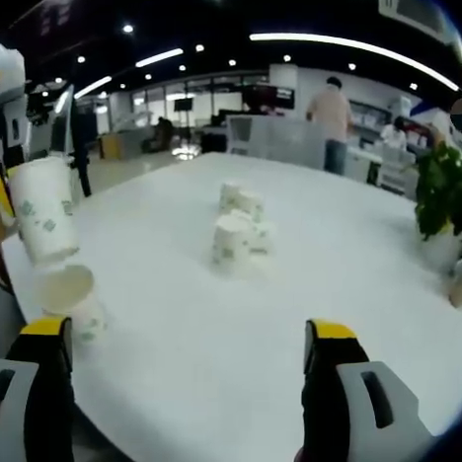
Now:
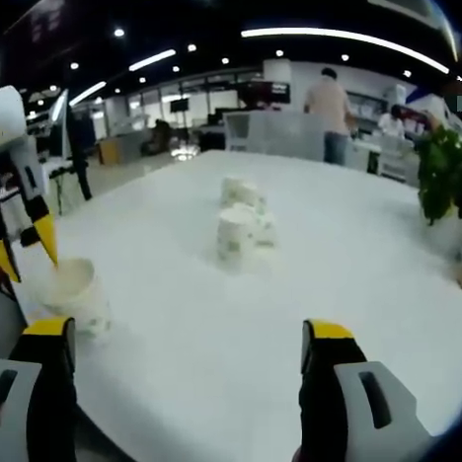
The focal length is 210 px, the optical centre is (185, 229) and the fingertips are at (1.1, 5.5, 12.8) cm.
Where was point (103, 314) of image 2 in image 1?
[99, 317]
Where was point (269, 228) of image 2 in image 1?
[263, 236]
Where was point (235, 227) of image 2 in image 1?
[230, 235]
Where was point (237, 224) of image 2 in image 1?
[232, 232]
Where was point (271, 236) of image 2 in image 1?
[266, 244]
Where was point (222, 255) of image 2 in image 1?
[217, 260]
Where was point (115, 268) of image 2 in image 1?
[113, 268]
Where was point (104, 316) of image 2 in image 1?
[100, 318]
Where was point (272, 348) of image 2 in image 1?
[263, 353]
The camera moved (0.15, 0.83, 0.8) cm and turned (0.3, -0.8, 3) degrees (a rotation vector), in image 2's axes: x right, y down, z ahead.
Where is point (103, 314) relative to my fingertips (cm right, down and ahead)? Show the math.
In image 1: (99, 317)
Lens distortion: too large to triangulate
Depth ~ 19.7 cm
Right of the camera ~ -8.7 cm
Down from the camera ~ 9.0 cm
From the fingertips = (right, down, depth) - fingertips = (-8.7, 9.0, 19.7) - (1.1, 5.5, 12.8) = (-9.8, 3.5, 6.9) cm
Between the fingers? no
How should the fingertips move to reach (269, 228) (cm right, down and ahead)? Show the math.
In image 1: (263, 236)
Lens distortion: small
Corrected for the turn = (263, 236) rotated by (-0.3, 0.8, -3) degrees = (267, 233)
Shift in y = 233 - 228 = 5 px, too small to triangulate
Depth ~ 33.0 cm
Right of the camera ~ 13.8 cm
Down from the camera ~ -0.2 cm
From the fingertips = (right, down, depth) - fingertips = (13.8, -0.2, 33.0) - (1.1, 5.5, 12.8) = (12.7, -5.7, 20.2) cm
Between the fingers? no
